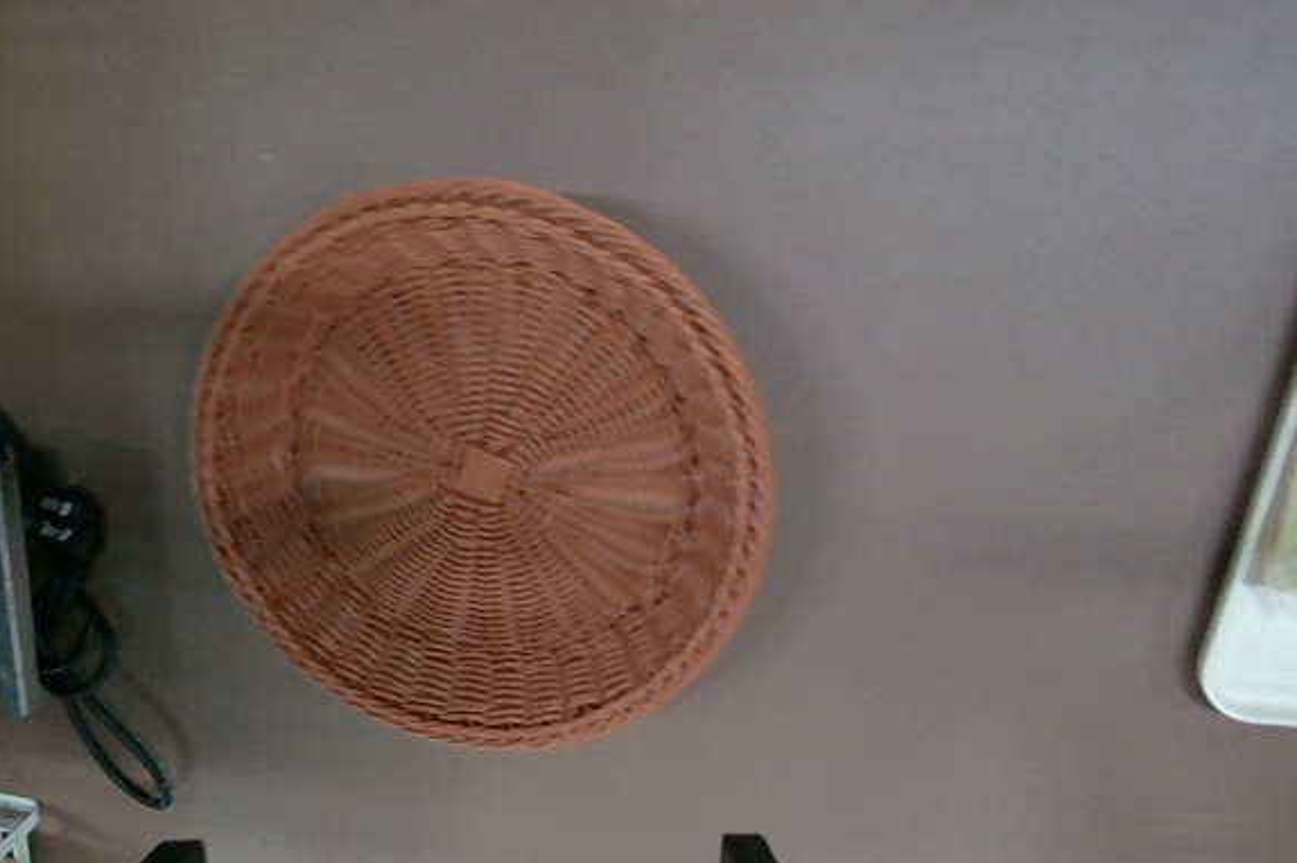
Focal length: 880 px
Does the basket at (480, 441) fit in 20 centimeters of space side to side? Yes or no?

No.

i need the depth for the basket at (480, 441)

0.462 meters.

